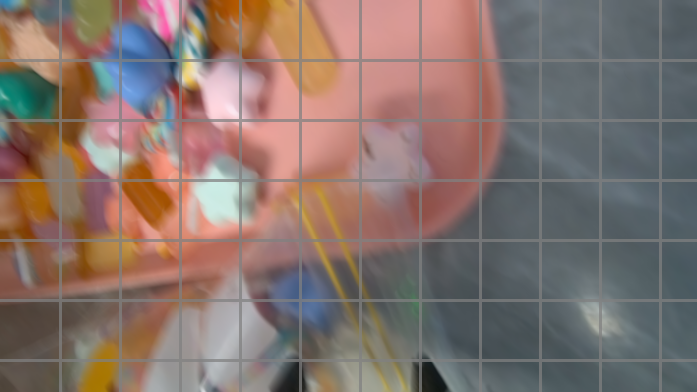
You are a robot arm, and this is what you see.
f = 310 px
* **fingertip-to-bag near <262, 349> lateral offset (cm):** 2.7 left
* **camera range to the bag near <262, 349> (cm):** 8.3
